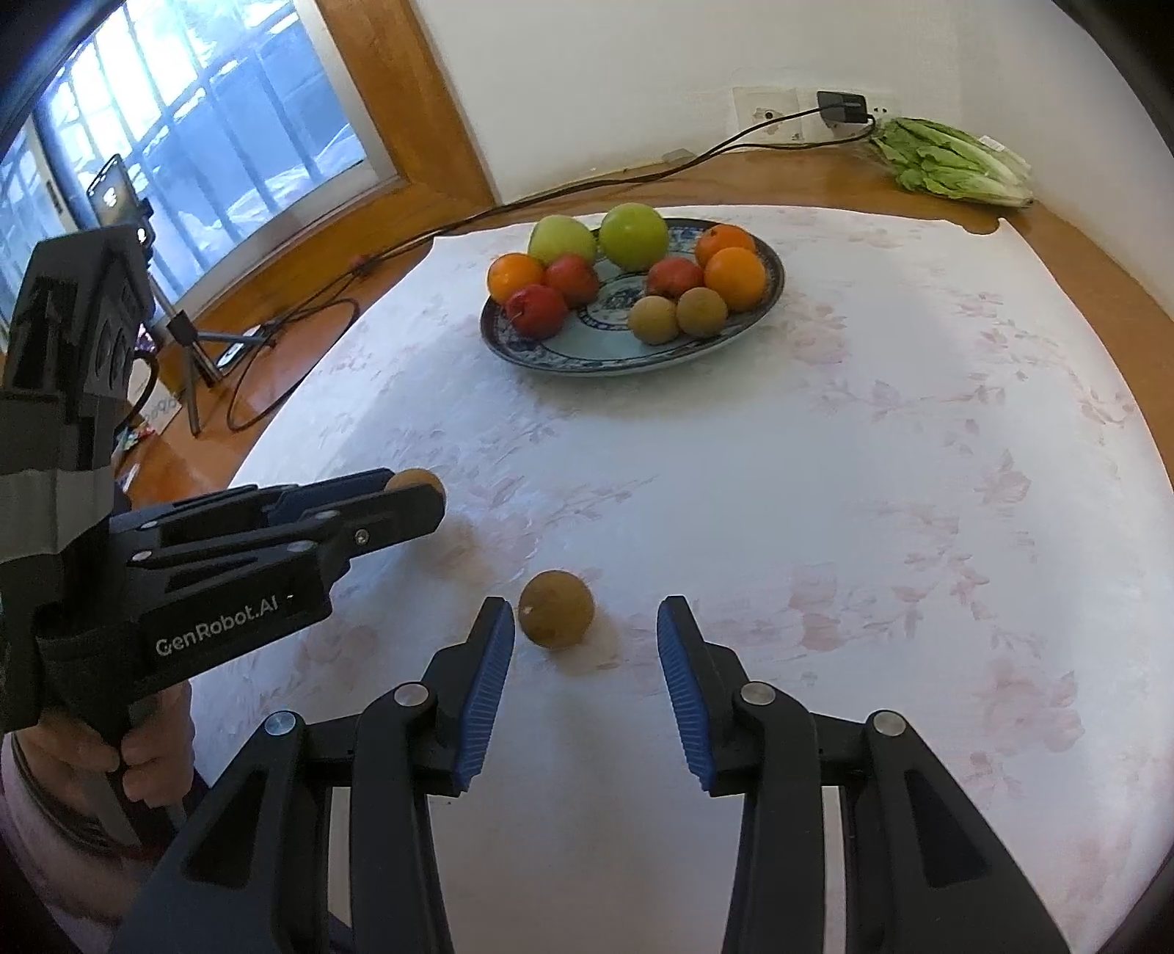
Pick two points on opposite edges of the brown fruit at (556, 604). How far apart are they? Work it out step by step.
Real span ~ 2.4 cm
Opposite edges: (556, 570), (556, 648)
Apparent span = 648 - 570 = 78 px
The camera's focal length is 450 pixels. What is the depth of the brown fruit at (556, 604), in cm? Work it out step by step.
Depth = focal length * real span / apparent span = 450 * 2.4 / 78 = 13.8 cm
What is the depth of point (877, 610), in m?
0.120
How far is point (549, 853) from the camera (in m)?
0.105
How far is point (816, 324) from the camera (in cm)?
20.3
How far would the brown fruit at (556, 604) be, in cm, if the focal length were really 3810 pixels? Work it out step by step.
Depth = focal length * real span / apparent span = 3810 * 2.4 / 78 = 117.2 cm
